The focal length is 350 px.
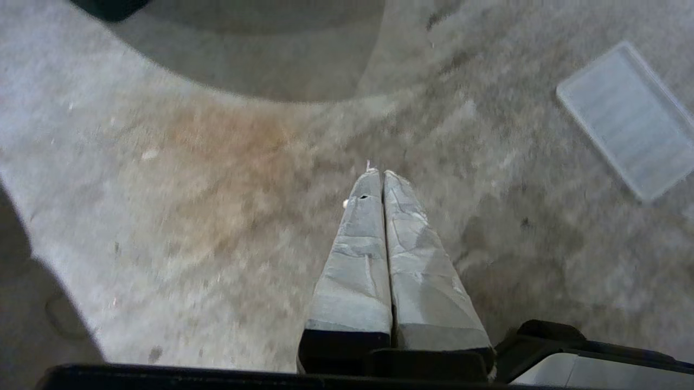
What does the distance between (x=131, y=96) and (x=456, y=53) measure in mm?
609

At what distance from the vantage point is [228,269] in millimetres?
591

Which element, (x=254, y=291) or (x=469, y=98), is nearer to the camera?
(x=254, y=291)

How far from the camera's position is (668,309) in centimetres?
60.8

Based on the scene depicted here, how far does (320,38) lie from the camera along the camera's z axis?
66.2cm

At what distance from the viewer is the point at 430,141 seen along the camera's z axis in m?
0.638

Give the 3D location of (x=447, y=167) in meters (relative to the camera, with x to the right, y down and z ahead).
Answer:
(0.181, -0.059, 0.632)

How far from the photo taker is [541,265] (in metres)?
0.612

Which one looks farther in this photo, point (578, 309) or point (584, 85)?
point (584, 85)

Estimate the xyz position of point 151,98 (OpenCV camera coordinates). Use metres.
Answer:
(-0.354, -0.184, 0.632)

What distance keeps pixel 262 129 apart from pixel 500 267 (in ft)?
1.602

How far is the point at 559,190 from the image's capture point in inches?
24.92

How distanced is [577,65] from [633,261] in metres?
0.379

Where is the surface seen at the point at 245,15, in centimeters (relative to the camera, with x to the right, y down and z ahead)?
(-19.3, -35.1, 66.4)

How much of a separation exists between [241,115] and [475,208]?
0.452 metres

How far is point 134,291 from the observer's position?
583 millimetres

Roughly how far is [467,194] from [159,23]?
65.5cm

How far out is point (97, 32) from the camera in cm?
65.0

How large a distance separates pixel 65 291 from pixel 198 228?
0.792ft

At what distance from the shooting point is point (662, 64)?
680mm

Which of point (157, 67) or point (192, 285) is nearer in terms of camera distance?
point (192, 285)
